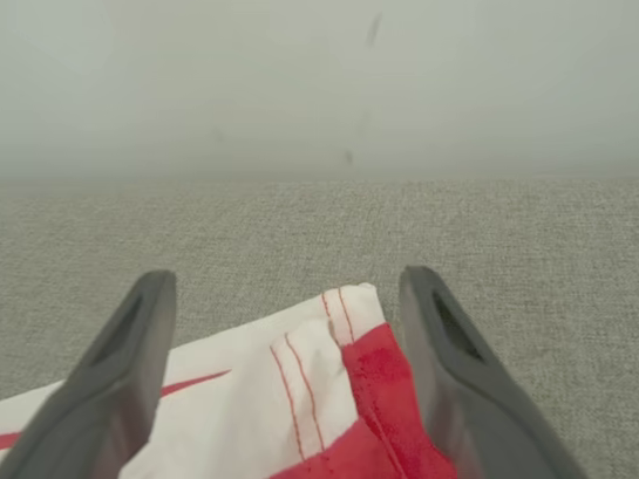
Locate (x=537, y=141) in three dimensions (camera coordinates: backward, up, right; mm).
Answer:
(-361, 60, 134)

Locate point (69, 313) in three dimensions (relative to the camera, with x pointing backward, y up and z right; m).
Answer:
(-0.186, -0.024, -0.082)

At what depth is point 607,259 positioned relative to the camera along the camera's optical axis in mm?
171

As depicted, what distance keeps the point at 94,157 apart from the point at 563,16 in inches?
13.17

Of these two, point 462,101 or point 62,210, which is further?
point 462,101

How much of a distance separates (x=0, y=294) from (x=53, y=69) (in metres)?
0.250

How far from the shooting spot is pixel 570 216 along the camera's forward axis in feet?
0.619

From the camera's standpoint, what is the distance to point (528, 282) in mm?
168

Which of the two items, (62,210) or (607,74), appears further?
(607,74)

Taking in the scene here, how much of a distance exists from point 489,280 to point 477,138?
8.51 inches

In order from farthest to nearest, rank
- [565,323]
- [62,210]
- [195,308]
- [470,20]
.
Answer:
[470,20] → [62,210] → [195,308] → [565,323]

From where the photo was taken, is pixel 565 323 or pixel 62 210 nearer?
pixel 565 323

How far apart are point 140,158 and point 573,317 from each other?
35.6 cm

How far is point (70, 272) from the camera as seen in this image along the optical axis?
204 millimetres

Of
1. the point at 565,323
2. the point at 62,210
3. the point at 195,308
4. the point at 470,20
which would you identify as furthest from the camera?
the point at 470,20

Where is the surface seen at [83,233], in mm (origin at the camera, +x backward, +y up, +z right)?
(-221, 2, -91)

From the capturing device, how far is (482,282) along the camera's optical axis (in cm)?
17.2

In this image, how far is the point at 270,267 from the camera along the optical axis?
19.0cm

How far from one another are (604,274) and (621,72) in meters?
0.204

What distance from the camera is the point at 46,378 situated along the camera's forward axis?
16.8cm

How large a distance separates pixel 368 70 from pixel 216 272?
20.5 centimetres

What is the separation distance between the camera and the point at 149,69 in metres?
0.383

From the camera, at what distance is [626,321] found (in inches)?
6.00
